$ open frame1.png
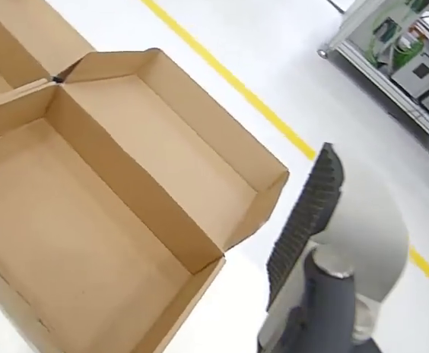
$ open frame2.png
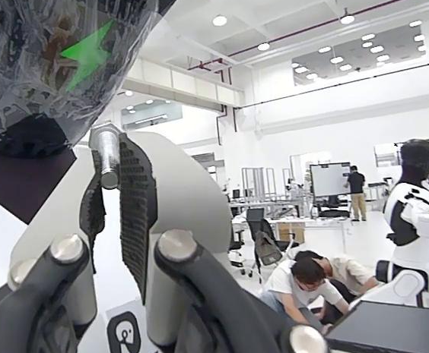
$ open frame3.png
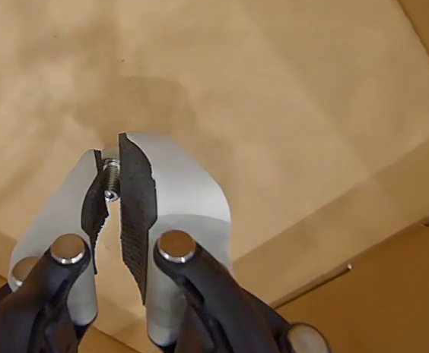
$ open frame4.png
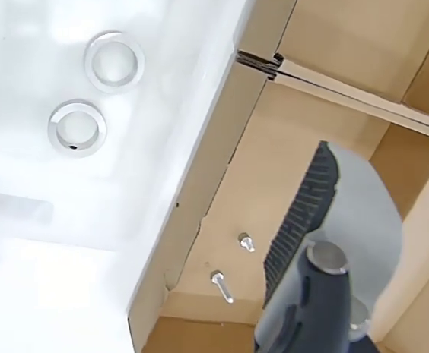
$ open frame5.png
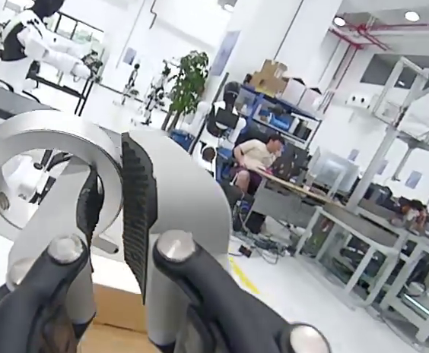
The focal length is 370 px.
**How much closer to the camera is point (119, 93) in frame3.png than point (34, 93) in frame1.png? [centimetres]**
29.9 centimeters

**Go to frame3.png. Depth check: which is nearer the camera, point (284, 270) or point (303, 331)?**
Point (303, 331)

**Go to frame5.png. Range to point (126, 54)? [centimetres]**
645.0 centimeters

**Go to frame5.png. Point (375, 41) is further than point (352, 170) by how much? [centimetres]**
260.3 centimeters

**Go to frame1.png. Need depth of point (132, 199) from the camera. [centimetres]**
48.6 centimeters

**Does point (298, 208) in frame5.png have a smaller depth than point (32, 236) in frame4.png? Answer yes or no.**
No

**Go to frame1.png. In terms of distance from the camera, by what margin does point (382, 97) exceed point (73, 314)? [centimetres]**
252.2 centimeters

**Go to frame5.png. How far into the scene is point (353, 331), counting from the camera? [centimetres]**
299.0 centimeters

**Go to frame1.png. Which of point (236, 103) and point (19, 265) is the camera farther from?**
Point (236, 103)

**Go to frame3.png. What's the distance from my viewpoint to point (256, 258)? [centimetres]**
18.8 centimeters

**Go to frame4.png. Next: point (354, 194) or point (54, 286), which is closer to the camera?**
Point (354, 194)

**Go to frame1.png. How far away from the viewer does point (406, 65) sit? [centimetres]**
263.9 centimeters

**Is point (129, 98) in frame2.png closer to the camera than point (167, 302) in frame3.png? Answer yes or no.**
No

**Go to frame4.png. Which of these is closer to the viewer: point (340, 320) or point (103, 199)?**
Point (340, 320)

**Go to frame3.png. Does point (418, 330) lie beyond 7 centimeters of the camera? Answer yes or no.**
Yes

